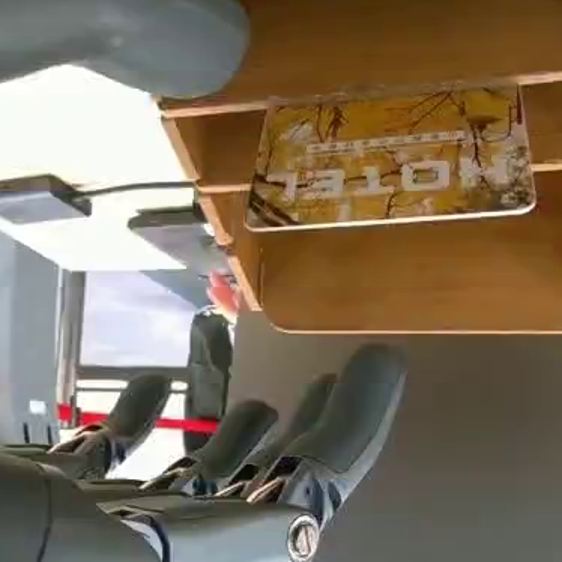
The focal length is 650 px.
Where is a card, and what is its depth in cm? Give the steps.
Location: (394, 155)
Endpoints: (255, 168), (529, 147)
Apparent span = sqrt((529 - 255)**2 + (168 - 147)**2) = 275 px
True span ~ 5.4 cm
Depth = focal length * true span / apparent span = 650 * 5.4 / 275 = 12.8 cm
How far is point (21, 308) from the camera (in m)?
1.45
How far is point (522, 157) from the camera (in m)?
0.12
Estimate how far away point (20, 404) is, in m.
1.43
